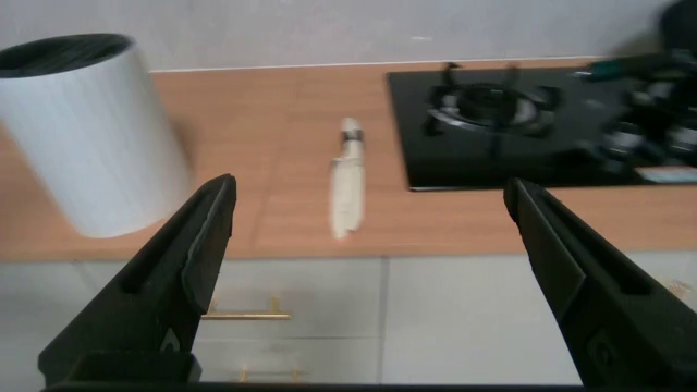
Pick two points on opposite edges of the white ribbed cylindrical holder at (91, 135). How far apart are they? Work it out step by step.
Actual size: about 23.2 cm
Endpoints: (48, 39), (133, 230)
Size in the image = sqrt((133 - 48)^2 + (230 - 39)^2) = 209 px
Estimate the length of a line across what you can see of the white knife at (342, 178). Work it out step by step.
Actual size: about 4.6 cm
Endpoints: (331, 178), (364, 178)
Size in the image = 364 - 331 = 33 px
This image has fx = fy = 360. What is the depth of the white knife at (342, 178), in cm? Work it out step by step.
Depth = focal length * actual size / size in the image = 360 * 4.6 / 33 = 50.2 cm
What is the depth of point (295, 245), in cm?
42.3
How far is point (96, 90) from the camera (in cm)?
33.4
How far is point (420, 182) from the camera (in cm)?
50.3
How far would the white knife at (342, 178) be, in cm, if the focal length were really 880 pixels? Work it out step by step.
Depth = focal length * actual size / size in the image = 880 * 4.6 / 33 = 122.7 cm
